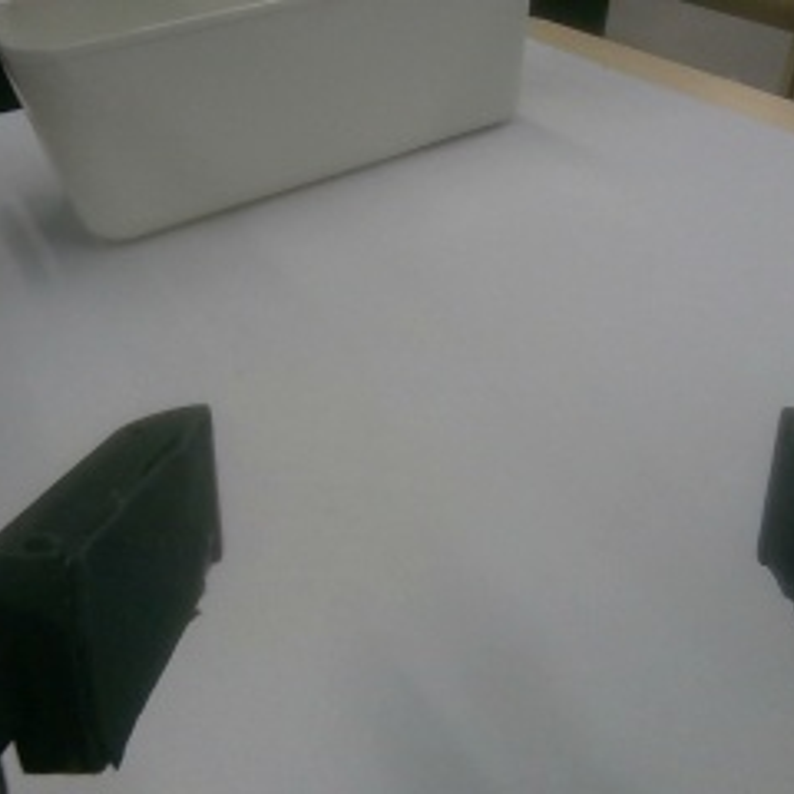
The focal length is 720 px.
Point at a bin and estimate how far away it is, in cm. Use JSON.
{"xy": [272, 90], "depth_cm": 34.8}
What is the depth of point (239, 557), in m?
0.221
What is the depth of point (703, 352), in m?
0.283
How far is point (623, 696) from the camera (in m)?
0.186
